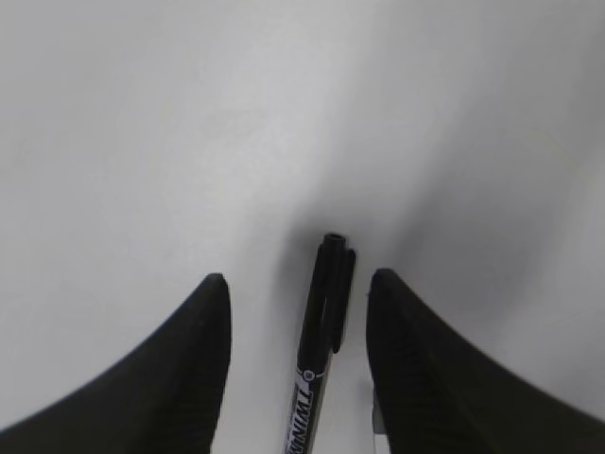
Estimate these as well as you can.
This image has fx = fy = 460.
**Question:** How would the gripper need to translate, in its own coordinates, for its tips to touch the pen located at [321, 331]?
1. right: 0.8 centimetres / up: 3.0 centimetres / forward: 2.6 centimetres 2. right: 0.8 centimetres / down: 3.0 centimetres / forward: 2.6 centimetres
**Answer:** 2. right: 0.8 centimetres / down: 3.0 centimetres / forward: 2.6 centimetres

